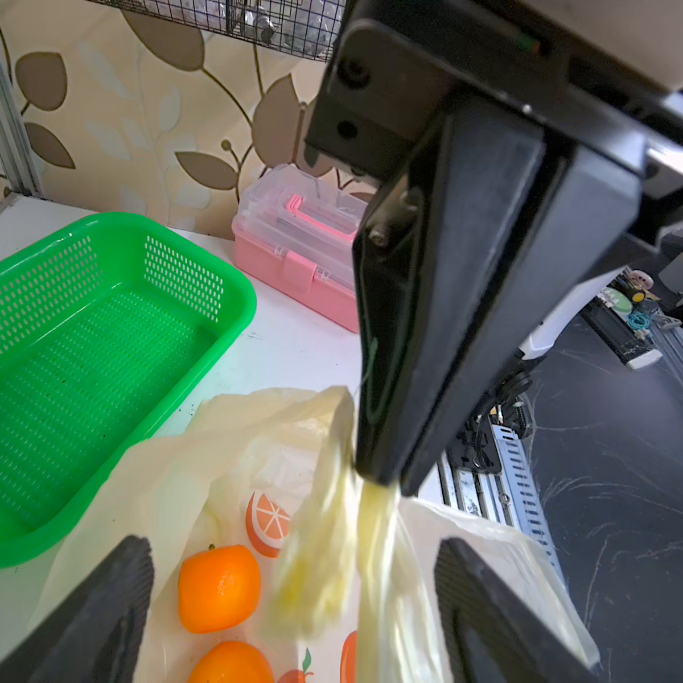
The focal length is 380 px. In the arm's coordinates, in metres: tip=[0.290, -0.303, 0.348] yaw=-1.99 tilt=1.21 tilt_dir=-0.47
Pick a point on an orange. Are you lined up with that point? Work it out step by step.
Orange: pixel (219, 575)
Where the gripper would land, going straight down: (243, 661)
Error right in the picture ≈ -0.026 m
Error up in the picture ≈ 0.054 m
Picture right, in the arm's axes = (cos(yaw), sin(yaw)) = (cos(-1.99), sin(-1.99)) = (-0.407, -0.913)
Picture up, in the arm's axes = (-sin(yaw), cos(yaw)) = (0.913, -0.407)
Move = error right × picture right + error up × picture up = -0.026 × (-0.407, -0.913) + 0.054 × (0.913, -0.407) = (0.060, 0.002) m
New position = tip + move = (0.290, -0.303) + (0.060, 0.002) = (0.350, -0.301) m
Length of the move = √(0.060² + 0.002²) = 0.060 m
Lined up (within 0.02 m)? 0.060 ≥ 0.02, so no
